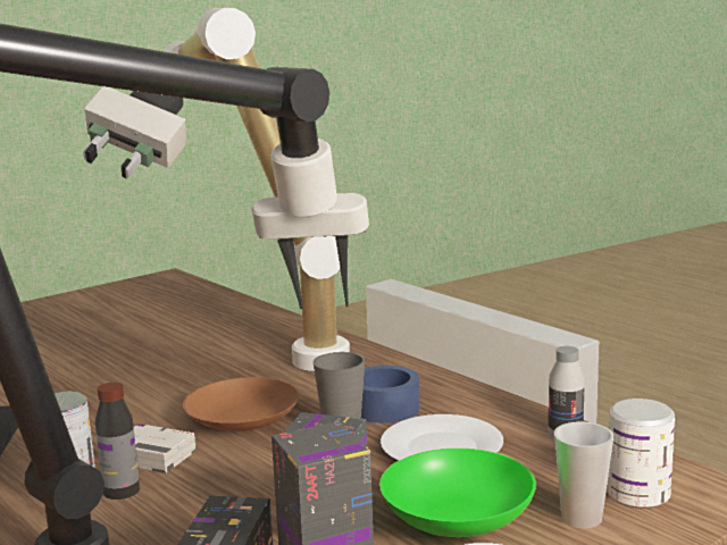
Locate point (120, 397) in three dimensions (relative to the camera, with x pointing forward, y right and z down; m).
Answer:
(1.224, -0.289, 0.150)

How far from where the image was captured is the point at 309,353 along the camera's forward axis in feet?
5.298

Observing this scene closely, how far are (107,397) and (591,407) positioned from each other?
65.93 inches

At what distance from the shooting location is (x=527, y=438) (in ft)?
4.459

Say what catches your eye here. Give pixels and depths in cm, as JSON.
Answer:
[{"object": "box", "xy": [161, 447], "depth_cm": 131.6}, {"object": "bowl", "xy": [458, 491], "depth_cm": 121.4}]

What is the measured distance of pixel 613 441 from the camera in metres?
1.167

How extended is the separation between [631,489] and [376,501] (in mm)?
299

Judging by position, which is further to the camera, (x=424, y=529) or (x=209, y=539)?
(x=424, y=529)

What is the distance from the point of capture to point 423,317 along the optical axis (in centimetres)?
294.6

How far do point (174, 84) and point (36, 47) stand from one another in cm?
14.0

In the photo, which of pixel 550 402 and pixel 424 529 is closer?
pixel 424 529

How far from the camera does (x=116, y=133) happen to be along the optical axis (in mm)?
1511

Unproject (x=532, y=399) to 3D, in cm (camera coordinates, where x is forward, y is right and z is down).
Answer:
(266.5, 44.6, 33.5)

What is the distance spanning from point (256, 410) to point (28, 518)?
36.9 centimetres

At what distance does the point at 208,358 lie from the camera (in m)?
1.705

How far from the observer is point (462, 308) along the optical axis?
287.6cm

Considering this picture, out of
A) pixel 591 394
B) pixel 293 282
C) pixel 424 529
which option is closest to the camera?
pixel 424 529

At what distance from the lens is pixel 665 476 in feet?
3.805
